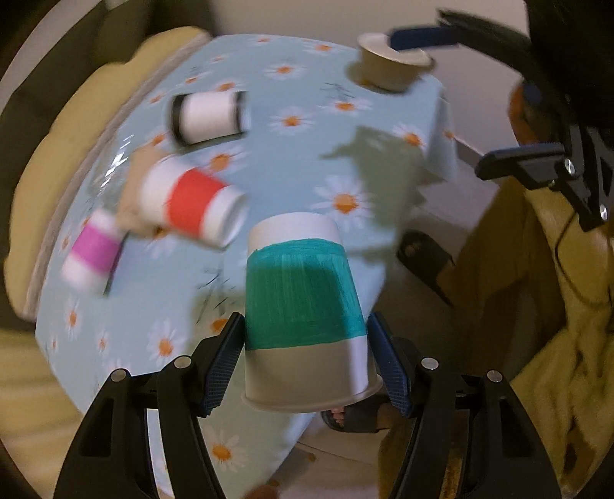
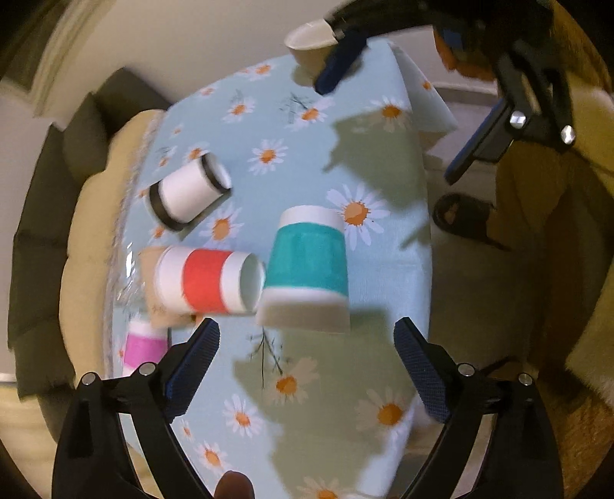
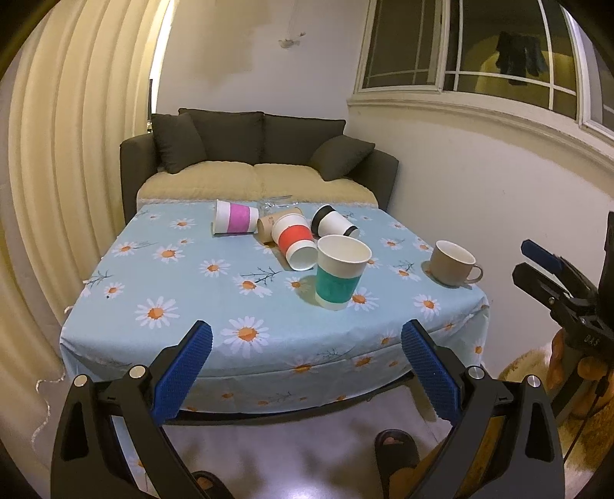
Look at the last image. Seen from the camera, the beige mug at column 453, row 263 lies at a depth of 40.8 centimetres.
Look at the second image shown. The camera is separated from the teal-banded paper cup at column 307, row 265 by 15.2 centimetres.
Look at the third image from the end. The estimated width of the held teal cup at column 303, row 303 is 5.3 centimetres.
